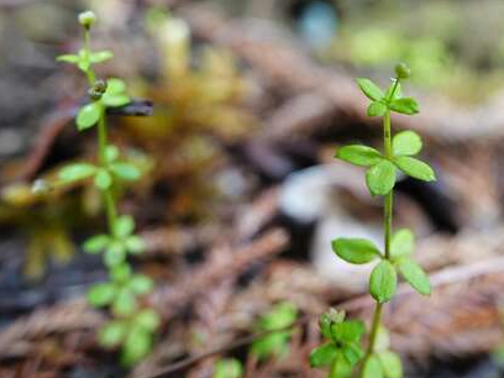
In this picture, how far from the camera is the green leaf seen at (355, 250)? (in inches)
Approx. 6.4 inches
Depth of the small green sprout seen at (119, 226) from the viewer? (in inches)
Approx. 7.6 inches
What is the direct line distance between pixel (399, 316) and the slender green stem seen at (386, 224)? (in inches)
Approx. 2.6 inches
I'd like to know how much farther pixel (25, 292) is than the slender green stem seen at (386, 224) from where the camera is. (in inches)
Approx. 2.6 inches
Report the depth value at pixel (136, 142). (in inches)
Approx. 10.4 inches
